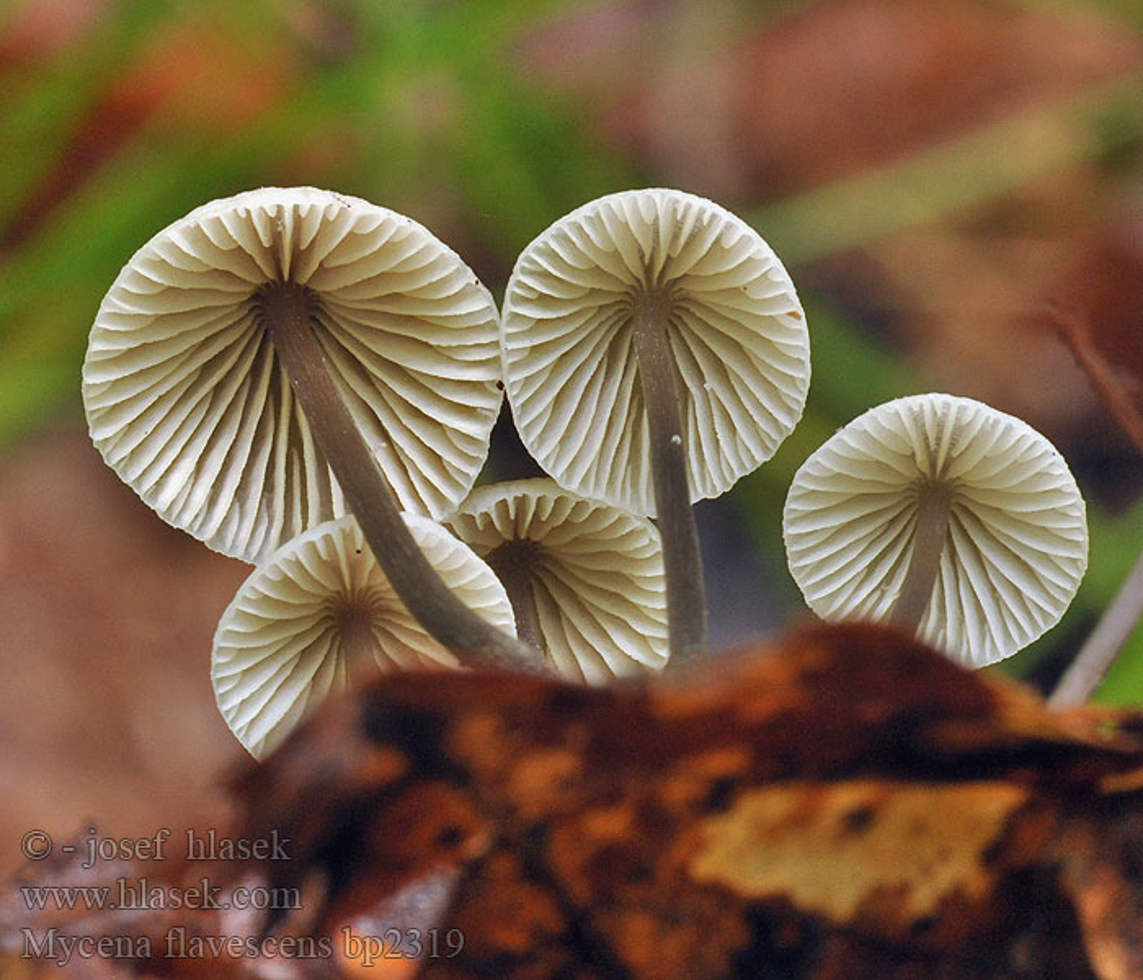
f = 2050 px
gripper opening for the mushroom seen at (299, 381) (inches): 0.5
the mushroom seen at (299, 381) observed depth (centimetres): 7.3
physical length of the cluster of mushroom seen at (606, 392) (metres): 0.037
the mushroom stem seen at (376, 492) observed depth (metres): 0.070
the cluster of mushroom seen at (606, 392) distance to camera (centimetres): 7.8
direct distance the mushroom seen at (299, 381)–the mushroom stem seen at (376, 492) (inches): 0.2
